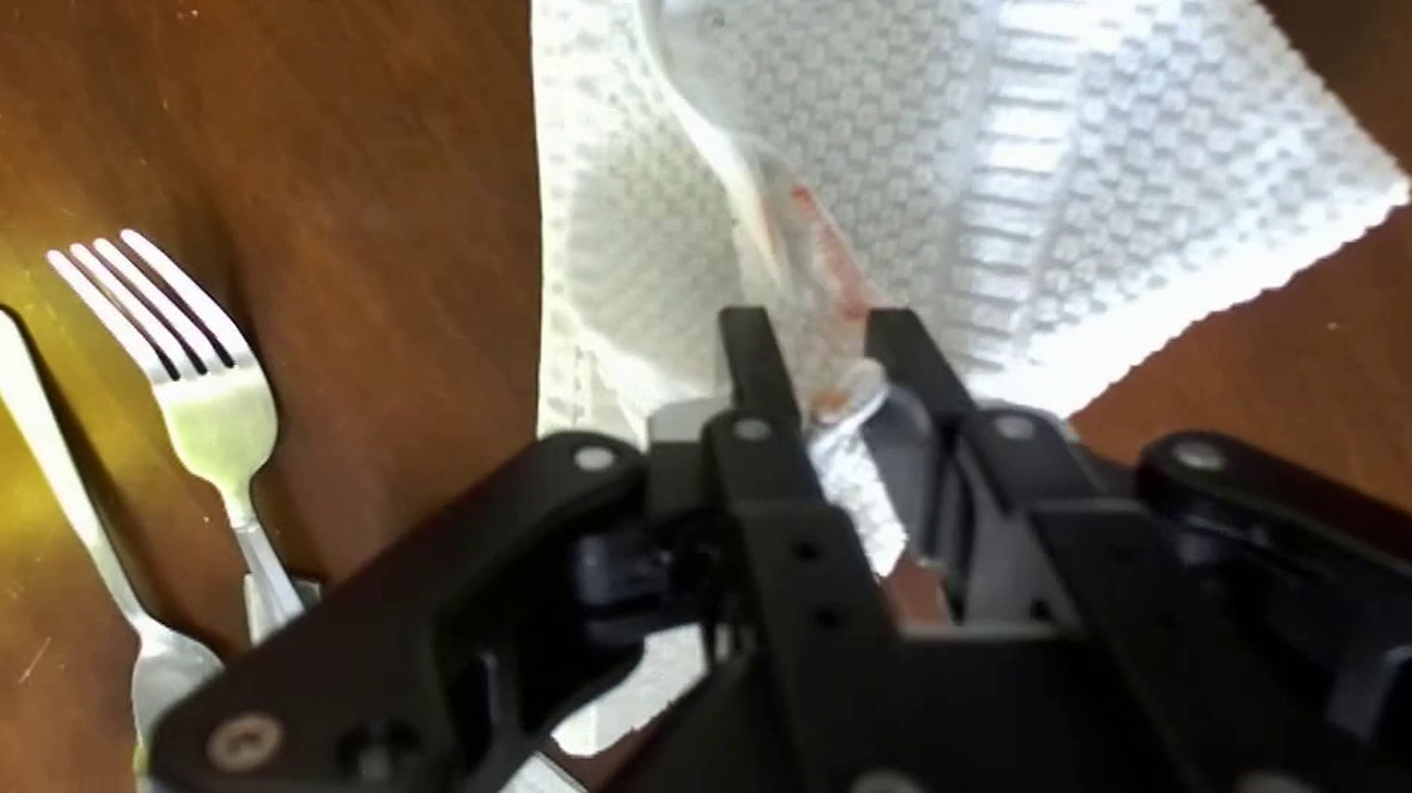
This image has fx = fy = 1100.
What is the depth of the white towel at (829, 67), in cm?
18.2
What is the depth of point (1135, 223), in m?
0.174
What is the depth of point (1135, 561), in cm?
9.6
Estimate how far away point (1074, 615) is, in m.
0.092
